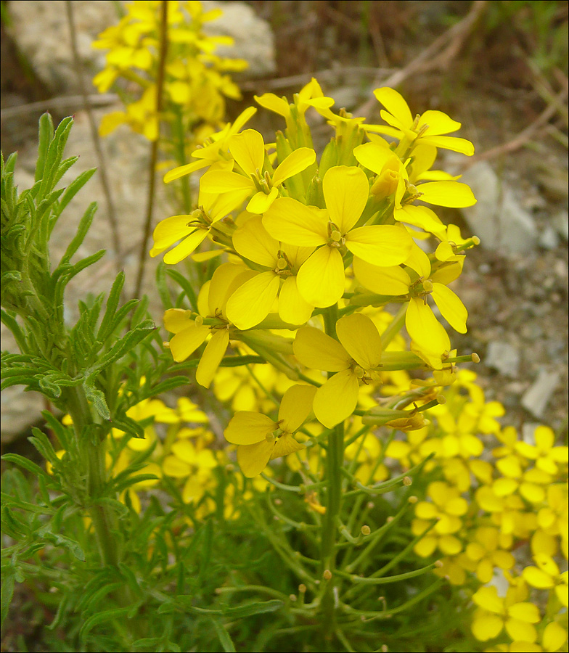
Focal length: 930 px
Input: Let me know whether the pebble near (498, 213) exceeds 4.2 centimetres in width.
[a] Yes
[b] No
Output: b
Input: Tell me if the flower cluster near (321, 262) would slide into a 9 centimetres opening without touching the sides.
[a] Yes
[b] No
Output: a
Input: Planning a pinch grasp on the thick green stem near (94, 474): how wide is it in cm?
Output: 0.3 centimetres
